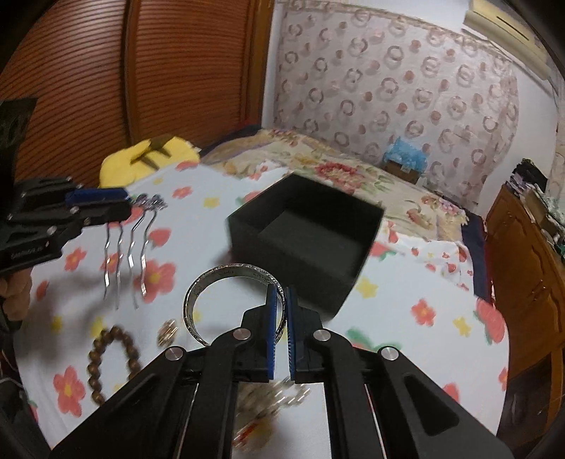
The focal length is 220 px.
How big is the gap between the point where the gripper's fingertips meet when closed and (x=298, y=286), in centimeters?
6.9

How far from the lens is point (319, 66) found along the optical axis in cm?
152.0

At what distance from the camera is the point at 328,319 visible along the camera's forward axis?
0.194m

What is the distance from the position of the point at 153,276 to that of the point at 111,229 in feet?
0.435

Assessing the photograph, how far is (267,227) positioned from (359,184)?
884 millimetres

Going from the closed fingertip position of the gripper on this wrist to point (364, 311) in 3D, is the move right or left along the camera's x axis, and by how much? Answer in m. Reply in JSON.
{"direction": "right", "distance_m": 0.083}

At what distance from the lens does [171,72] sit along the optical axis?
640mm

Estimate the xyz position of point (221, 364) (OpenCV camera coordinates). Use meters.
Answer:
(-0.020, 0.042, 0.061)

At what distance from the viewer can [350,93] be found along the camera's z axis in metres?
1.552

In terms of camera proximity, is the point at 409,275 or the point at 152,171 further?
the point at 152,171

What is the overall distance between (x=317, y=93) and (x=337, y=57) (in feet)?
1.421

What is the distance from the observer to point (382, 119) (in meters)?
1.556

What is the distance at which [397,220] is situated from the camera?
0.836 m

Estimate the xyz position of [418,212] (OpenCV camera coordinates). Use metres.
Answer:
(0.669, -0.126, 0.904)

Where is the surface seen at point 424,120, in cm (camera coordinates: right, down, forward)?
(121.3, -99.5, 135.0)

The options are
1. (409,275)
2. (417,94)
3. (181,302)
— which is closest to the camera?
(181,302)

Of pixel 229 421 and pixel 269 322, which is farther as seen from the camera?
pixel 269 322

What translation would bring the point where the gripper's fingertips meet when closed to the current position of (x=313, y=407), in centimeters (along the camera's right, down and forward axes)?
(2.4, 9.7, 0.2)

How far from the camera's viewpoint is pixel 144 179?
358mm

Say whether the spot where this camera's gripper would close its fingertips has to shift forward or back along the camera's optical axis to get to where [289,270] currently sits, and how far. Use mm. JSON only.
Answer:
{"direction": "forward", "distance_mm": 61}

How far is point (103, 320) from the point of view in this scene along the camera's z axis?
0.514 feet

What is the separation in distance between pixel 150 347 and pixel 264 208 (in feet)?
0.633

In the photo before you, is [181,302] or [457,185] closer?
[181,302]

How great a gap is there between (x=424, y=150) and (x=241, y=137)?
1.537 meters

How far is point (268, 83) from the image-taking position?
1.839m

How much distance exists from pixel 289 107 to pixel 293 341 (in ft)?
7.590

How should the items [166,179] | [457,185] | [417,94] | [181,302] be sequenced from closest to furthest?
[181,302], [166,179], [417,94], [457,185]
